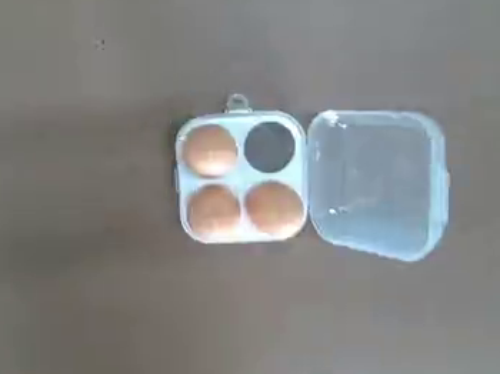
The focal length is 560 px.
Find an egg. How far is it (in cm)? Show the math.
Location: (210, 147)
Edges: (182, 150), (236, 150)
Size in pixels = 236 - 182 = 54 px
Actual size ≈ 4.2 cm
Distance = focal length · actual size / size in pixels = 560 · 4.2 / 54 = 43.6 cm
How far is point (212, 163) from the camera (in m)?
0.433
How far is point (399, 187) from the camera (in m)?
0.392
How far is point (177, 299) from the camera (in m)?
0.494
